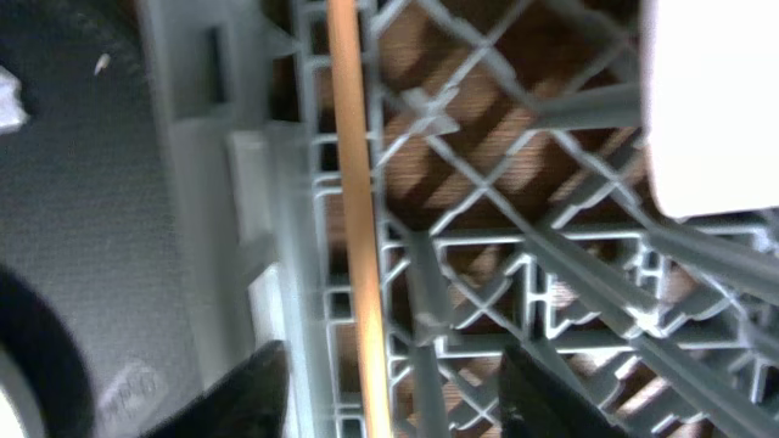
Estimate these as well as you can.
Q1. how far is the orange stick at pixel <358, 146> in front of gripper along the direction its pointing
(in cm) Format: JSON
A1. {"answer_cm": 4.4}

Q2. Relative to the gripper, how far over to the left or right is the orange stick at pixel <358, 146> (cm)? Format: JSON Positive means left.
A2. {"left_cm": 0.8}

